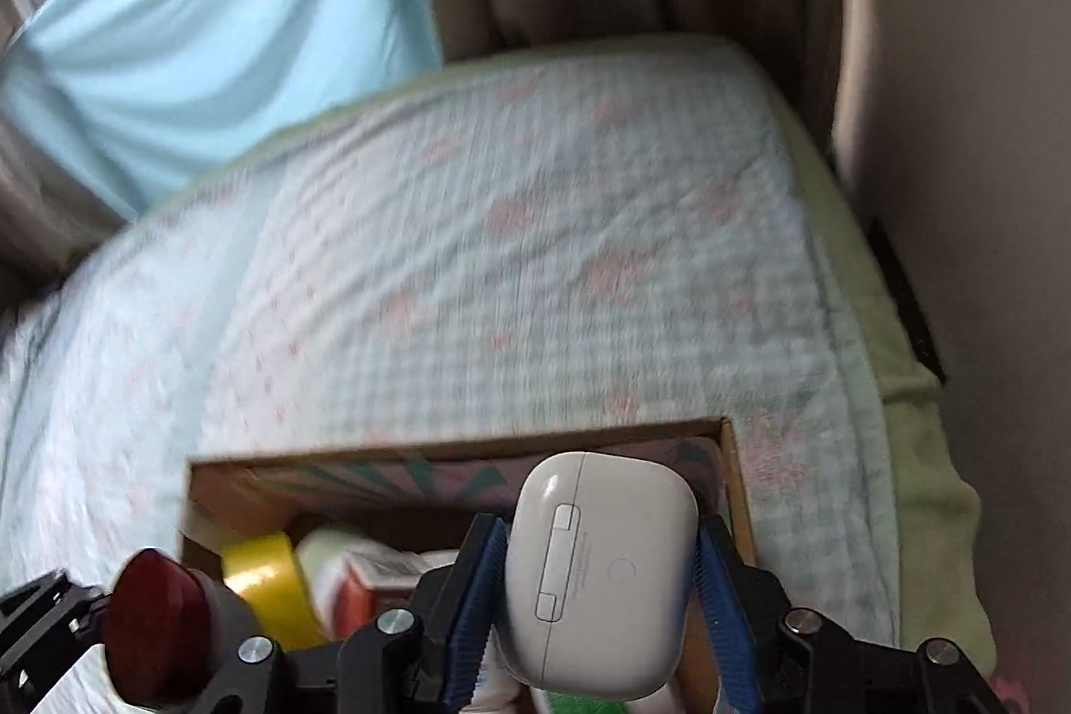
The scene depth at the blue-and-pink checked bedspread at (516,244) is 36 cm.
The scene depth at the white earbud case is 10 cm.
The scene depth at the cardboard box is 17 cm.
The physical width of the white earbud case comes out to 4 cm.
